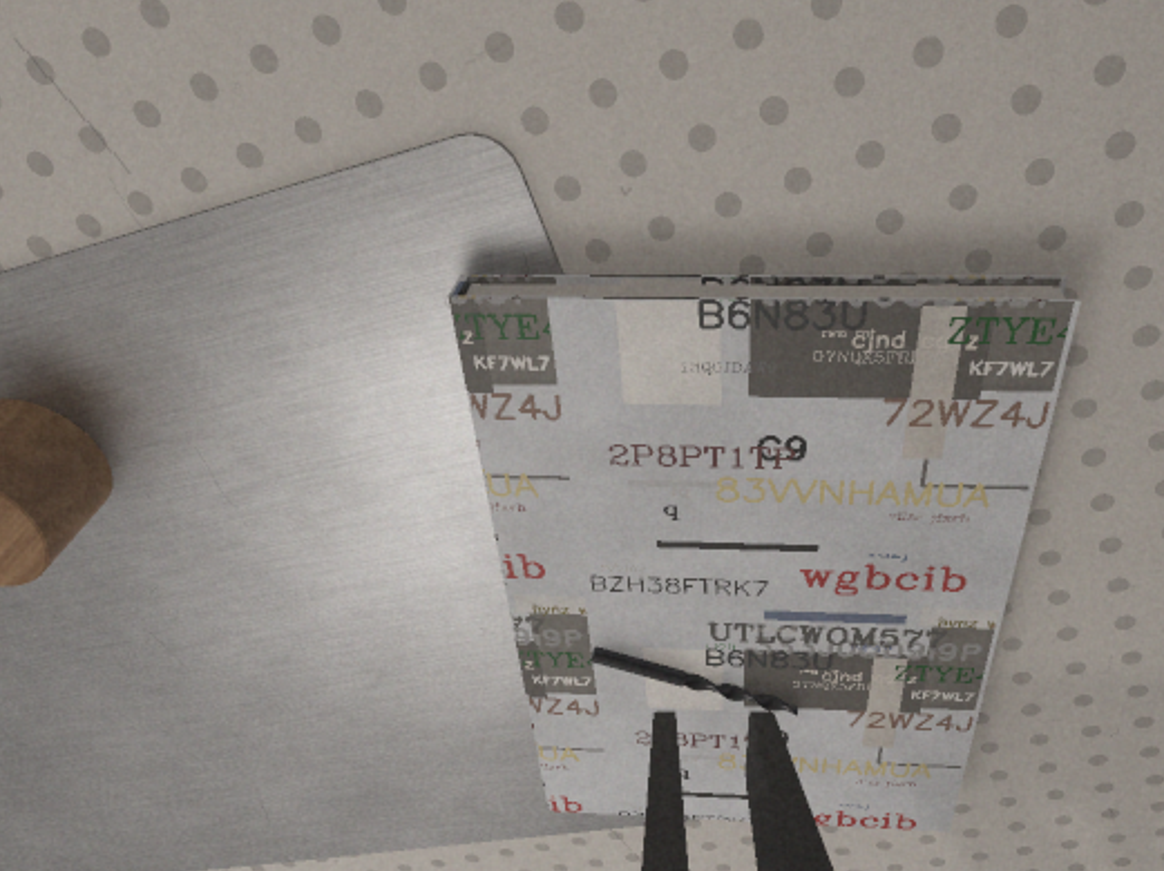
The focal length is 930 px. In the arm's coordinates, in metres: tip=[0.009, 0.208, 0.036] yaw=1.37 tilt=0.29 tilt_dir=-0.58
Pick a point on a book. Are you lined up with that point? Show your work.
Book: at (760, 519)
Spot straight below the gripper: (734, 264)
Gap right in the picture ≈ 0.011 m
Gap up in the picture ≈ -0.064 m
Picture right, in the arm's axes = (cos(yaw), sin(yaw)) = (cos(1.37), sin(1.37)) = (0.199, 0.980)
Picture up, in the arm's axes = (-sin(yaw), cos(yaw)) = (-0.980, 0.199)
Move = gap right · picture right + gap up · picture up = 0.011 · (0.199, 0.980) + (-0.064) · (-0.980, 0.199) = (0.065, -0.002) m
New position = tip + move = (0.009, 0.208) + (0.065, -0.002) = (0.074, 0.206) m
Length of the move = √(0.065² + (-0.002)²) = 0.065 m
Lined up (within 0.02 m)? 0.065 ≥ 0.02, so no
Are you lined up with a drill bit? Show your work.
Drill bit: at (684, 680)
Spot straight below the gripper: (734, 264)
Gap right in the picture ≈ -0.005 m
Gap up in the picture ≈ -0.124 m
Picture right, in the arm's axes = (cos(yaw), sin(yaw)) = (cos(1.37), sin(1.37)) = (0.199, 0.980)
Picture up, in the arm's axes = (-sin(yaw), cos(yaw)) = (-0.980, 0.199)
Move = gap right · picture right + gap up · picture up = -0.005 · (0.199, 0.980) + (-0.124) · (-0.980, 0.199) = (0.121, -0.030) m
New position = tip + move = (0.009, 0.208) + (0.121, -0.030) = (0.130, 0.178) m
Length of the move = √(0.121² + (-0.030)²) = 0.125 m
Lined up (within 0.02 m)? 0.125 ≥ 0.02, so no
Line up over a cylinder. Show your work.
Cylinder: at (21, 490)
Spot straight below the gripper: (734, 264)
Gap right in the picture ≈ -0.171 m
Gap up in the picture ≈ -0.060 m
Picture right, in the arm's axes = (cos(yaw), sin(yaw)) = (cos(1.37), sin(1.37)) = (0.199, 0.980)
Picture up, in the arm's axes = (-sin(yaw), cos(yaw)) = (-0.980, 0.199)
Move = gap right · picture right + gap up · picture up = -0.171 · (0.199, 0.980) + (-0.060) · (-0.980, 0.199) = (0.025, -0.180) m
New position = tip + move = (0.009, 0.208) + (0.025, -0.180) = (0.034, 0.028) m
Length of the move = √(0.025² + (-0.180)²) = 0.182 m
Lined up already (within 0.02 m)? 0.182 ≥ 0.02, so no
